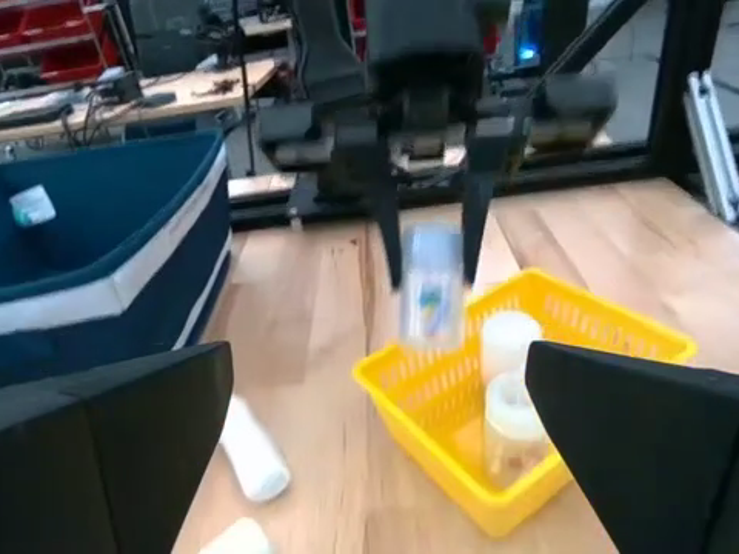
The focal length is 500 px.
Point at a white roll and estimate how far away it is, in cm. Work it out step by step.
Position in the image: (259, 463)
Edge pixels: (228, 459), (269, 439)
Apparent span = sqrt((269 - 228)^2 + (459 - 439)^2) = 46 px
Real span ≈ 2.7 cm
Depth = focal length * real span / apparent span = 500 * 2.7 / 46 = 29.3 cm
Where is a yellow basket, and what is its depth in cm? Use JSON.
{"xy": [422, 385], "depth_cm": 30.1}
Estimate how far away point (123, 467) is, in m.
0.068
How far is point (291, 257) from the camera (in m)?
0.526
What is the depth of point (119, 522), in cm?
6.7
